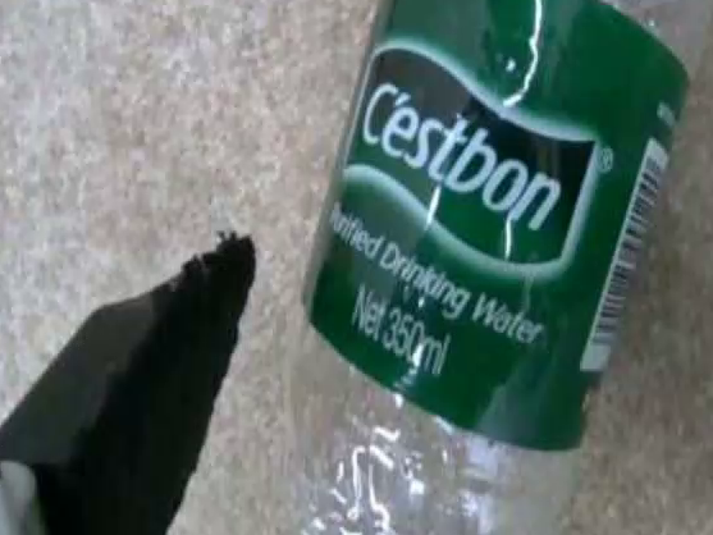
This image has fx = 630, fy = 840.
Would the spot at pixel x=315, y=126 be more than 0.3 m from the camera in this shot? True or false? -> false
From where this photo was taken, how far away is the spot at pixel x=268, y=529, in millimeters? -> about 210 mm
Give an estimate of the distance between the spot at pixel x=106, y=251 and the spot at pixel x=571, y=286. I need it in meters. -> about 0.197 m
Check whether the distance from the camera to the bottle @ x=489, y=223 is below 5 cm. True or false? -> false
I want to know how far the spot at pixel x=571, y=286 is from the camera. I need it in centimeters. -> about 9.8 cm
